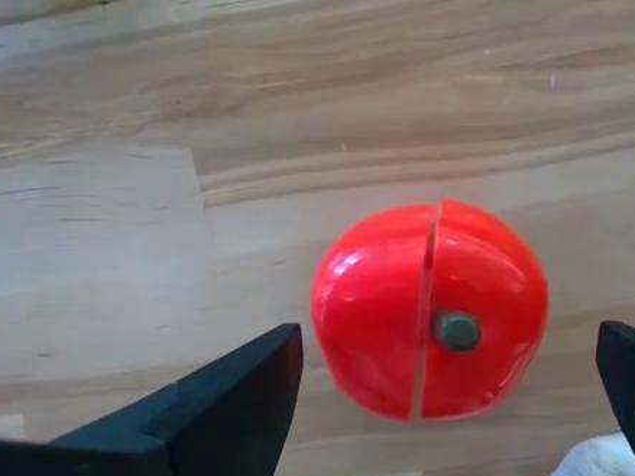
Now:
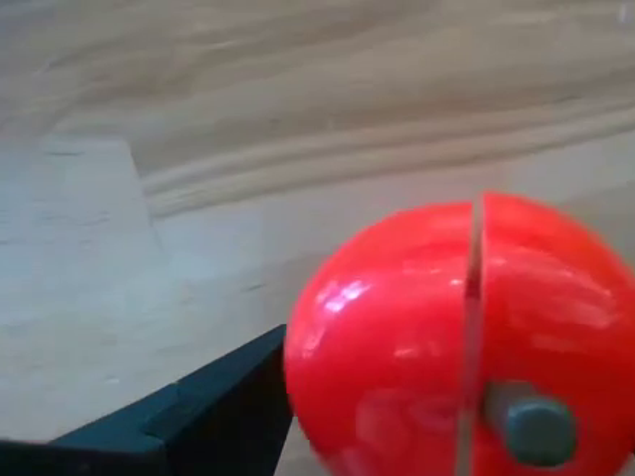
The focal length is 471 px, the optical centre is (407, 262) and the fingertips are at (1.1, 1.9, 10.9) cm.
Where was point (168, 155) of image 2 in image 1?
[222, 161]
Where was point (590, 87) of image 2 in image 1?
[529, 130]
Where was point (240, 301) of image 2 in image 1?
[268, 272]
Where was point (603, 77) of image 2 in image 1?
[538, 124]
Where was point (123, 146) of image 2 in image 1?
[188, 153]
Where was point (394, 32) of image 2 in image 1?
[393, 83]
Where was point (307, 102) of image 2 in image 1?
[328, 128]
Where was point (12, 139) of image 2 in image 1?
[102, 144]
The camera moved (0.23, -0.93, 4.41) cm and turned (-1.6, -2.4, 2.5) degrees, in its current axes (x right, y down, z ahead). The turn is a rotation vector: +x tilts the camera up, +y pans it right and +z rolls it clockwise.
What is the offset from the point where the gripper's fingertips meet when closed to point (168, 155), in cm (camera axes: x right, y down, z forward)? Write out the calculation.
In image 1: (222, 161)
Lens distortion: small
Without the rotation = (222, 161) rotated by (1.6, 2.4, -2.5) degrees = (239, 157)
Shift in x = 239 - 168 = 71 px
Pixels from centre = 239 - 407 = -168 px
Depth = (focal length * move right - pixels from centre * move ahead) / shift = (471 * 0.23 - (-168) * 4.41) / 71 = (108.33 - (-740.88)) / 71 = 849.21 / 71 = 12.0 cm
Right of the camera = (x - centre x) * depth / focal length = (168 - 407) * 12.0 / 471 = -6.1 cm
Down from the camera = (y - centre y) * depth / focal length = (155 - 262) * 12.0 / 471 = -2.7 cm
From the fingertips = (right, down, depth) - fingertips = (-6.1, -2.7, 12.0) - (1.1, 1.9, 10.9) = (-7.2, -4.6, 1.1) cm
Between the fingers? no
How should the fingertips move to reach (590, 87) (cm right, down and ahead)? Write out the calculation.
In image 1: (529, 130)
Lens distortion: small
Without the rotation = (529, 130) rotated by (1.6, 2.4, -2.5) degrees = (545, 108)
Shift in x = 545 - 590 = -45 px
Pixels from centre = 545 - 407 = 138 px
Depth = (focal length * move right - pixels from centre * move ahead) / shift = (471 * 0.23 - 138 * 4.41) / (-45) = (108.33 - 608.58) / (-45) = -500.25 / (-45) = 11.1 cm
Right of the camera = (x - centre x) * depth / focal length = (590 - 407) * 11.1 / 471 = 4.3 cm
Down from the camera = (y - centre y) * depth / focal length = (87 - 262) * 11.1 / 471 = -4.1 cm
From the fingertips = (right, down, depth) - fingertips = (4.3, -4.1, 11.1) - (1.1, 1.9, 10.9) = (3.2, -6.0, 0.2) cm
Between the fingers? no
